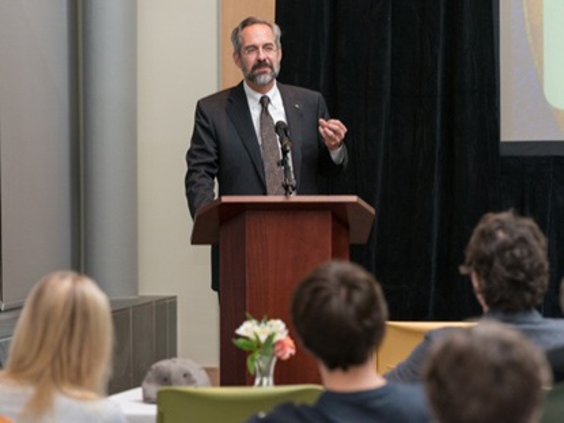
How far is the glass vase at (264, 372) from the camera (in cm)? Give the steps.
Edge pixels: (266, 355), (263, 387)
True span ≈ 8.9 cm
Span in pixels = √((266 - 263)² + (387 - 355)²) = 32 px
Focal length ≈ 1860 px
Distance = focal length · true span / span in pixels = 1860 · 8.9 / 32 = 517.3 cm
